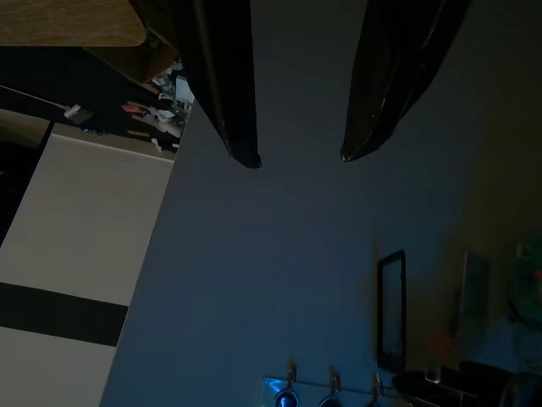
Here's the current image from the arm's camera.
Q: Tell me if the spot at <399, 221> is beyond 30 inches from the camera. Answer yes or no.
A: no
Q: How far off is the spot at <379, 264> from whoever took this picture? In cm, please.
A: 40.5
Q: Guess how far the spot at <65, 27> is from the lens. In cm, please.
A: 29.8
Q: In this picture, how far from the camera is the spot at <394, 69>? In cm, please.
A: 7.3
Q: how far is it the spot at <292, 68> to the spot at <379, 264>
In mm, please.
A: 268
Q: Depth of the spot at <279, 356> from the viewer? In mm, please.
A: 361
